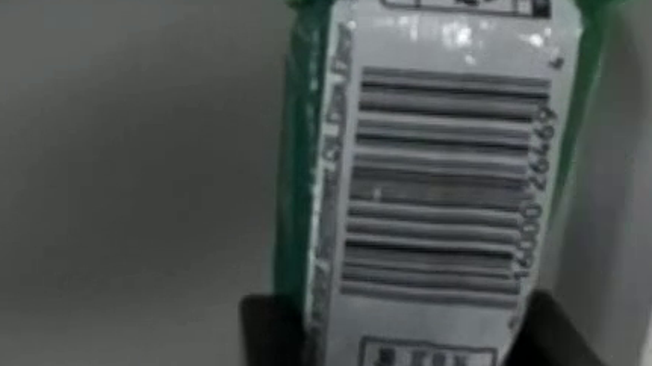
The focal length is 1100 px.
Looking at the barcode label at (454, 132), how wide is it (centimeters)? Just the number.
2.6
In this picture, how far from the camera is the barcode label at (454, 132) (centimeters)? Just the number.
14.0
